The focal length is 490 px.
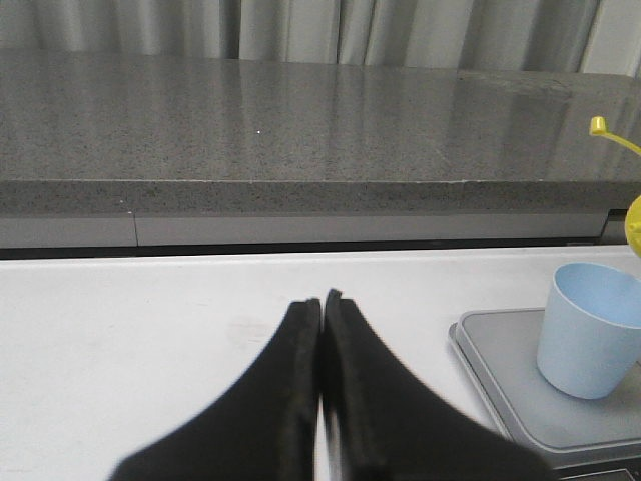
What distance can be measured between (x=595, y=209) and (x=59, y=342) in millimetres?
617

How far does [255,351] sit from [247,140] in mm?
299

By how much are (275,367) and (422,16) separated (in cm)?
119.1

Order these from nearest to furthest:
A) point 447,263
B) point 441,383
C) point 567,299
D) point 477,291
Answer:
point 567,299
point 441,383
point 477,291
point 447,263

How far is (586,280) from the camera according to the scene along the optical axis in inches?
15.15

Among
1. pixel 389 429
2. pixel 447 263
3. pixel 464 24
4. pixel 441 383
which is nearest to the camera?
pixel 389 429

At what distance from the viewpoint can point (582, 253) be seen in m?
0.64

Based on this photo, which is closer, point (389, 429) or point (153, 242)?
point (389, 429)

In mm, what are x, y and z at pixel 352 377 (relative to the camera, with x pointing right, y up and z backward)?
(5, -27, -83)

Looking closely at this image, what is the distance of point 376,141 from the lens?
674 millimetres

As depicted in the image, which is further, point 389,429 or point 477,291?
point 477,291

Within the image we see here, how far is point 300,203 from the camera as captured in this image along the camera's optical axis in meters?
0.56

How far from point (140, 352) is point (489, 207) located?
1.366 feet

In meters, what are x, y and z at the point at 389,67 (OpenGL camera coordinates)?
(0.154, 0.343, -1.122)

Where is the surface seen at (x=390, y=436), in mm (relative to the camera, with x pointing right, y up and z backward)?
(9, -29, -65)

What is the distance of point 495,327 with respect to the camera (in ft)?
1.44

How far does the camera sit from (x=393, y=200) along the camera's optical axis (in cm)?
56.9

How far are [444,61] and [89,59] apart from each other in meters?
0.77

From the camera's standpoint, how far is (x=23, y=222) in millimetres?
532

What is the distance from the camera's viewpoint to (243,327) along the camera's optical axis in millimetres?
473

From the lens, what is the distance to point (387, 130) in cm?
71.6

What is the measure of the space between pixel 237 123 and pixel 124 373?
0.39 meters
